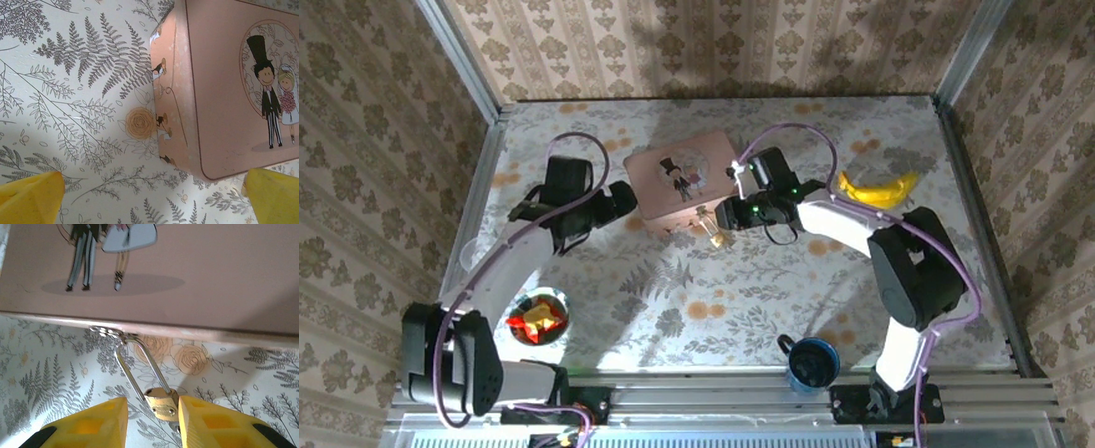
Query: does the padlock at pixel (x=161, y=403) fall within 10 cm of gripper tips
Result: Yes
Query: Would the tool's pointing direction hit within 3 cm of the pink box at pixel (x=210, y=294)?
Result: No
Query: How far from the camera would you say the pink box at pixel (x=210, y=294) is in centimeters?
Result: 7.4
